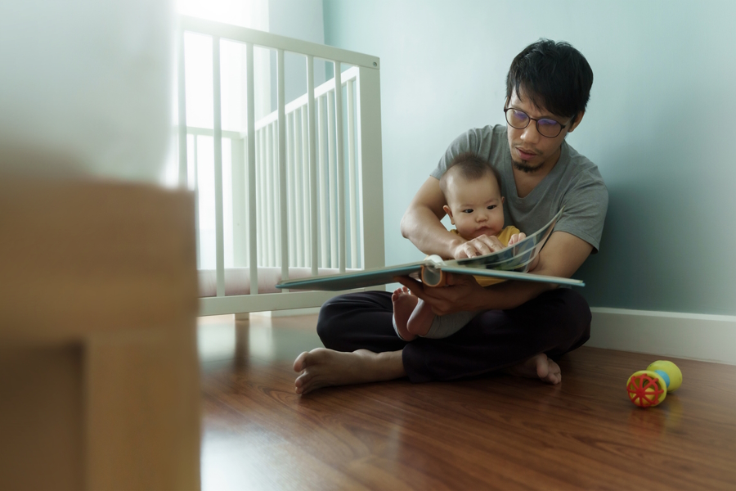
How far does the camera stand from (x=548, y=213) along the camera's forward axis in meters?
1.12

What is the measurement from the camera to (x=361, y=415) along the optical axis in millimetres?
712

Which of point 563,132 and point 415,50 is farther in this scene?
point 415,50

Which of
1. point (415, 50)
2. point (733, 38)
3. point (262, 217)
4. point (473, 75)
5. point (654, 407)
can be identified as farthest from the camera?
point (262, 217)

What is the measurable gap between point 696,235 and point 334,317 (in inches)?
31.7

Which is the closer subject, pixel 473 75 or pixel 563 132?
pixel 563 132

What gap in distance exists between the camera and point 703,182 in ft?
3.45

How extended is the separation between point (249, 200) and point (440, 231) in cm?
47

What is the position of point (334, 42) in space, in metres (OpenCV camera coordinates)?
(-0.18, -1.09, 2.63)

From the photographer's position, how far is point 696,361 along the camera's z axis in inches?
41.8

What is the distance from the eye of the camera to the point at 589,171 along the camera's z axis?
3.63 ft

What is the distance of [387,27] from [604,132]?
1.25 m

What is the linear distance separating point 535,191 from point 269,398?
2.44 ft

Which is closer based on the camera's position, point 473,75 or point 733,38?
point 733,38

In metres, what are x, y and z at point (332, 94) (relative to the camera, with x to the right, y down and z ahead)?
(-0.12, -0.51, 1.67)

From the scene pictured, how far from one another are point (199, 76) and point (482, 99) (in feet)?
5.16

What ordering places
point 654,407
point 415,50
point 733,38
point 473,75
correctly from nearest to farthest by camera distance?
point 654,407
point 733,38
point 473,75
point 415,50

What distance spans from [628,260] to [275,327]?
127cm

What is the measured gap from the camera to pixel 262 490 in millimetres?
477

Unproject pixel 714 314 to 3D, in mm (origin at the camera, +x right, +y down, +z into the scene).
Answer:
(736, 147, 1046)

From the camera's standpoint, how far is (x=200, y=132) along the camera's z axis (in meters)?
2.49

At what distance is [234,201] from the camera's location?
2.62 metres

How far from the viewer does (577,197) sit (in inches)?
41.4
